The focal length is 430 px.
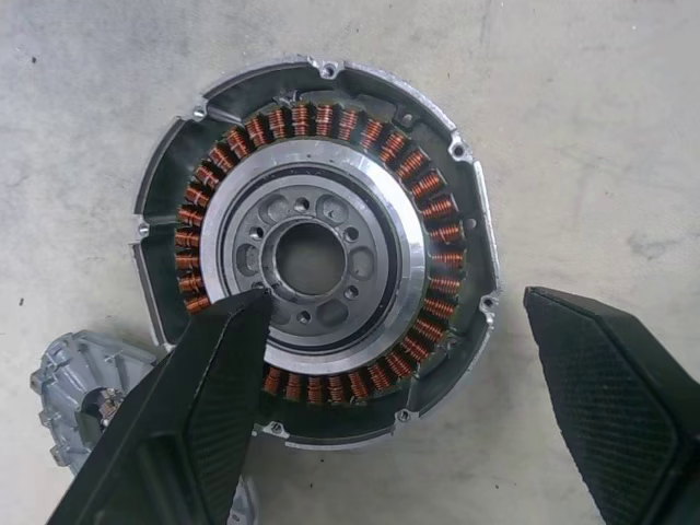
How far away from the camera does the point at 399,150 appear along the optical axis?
104 mm

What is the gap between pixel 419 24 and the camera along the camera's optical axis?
0.364 ft

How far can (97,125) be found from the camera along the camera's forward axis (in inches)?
5.47

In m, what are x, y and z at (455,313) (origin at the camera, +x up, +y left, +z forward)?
(-0.012, -0.026, 0.108)

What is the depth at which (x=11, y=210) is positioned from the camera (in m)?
0.154

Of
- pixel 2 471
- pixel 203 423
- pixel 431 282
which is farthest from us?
pixel 2 471

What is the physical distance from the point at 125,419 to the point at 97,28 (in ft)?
0.427

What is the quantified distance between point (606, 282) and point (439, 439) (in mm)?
64

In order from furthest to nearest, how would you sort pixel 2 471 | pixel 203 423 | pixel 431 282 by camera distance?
1. pixel 2 471
2. pixel 431 282
3. pixel 203 423

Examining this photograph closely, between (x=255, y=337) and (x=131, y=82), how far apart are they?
0.320 feet

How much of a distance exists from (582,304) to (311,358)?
2.56 inches

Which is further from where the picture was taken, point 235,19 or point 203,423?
point 235,19

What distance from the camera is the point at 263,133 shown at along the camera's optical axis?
0.358 feet

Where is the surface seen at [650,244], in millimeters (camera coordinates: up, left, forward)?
(5, -75, 108)

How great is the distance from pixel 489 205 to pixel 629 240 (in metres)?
0.036

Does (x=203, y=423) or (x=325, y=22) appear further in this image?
(x=325, y=22)

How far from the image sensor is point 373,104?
0.111m

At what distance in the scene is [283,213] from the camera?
11.1 centimetres

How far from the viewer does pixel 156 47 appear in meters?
0.129

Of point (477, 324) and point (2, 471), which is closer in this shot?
point (477, 324)

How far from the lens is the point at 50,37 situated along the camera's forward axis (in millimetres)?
138

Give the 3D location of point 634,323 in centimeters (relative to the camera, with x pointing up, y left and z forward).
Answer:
(-1.0, -4.8, 7.3)

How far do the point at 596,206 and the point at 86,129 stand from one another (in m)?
0.155
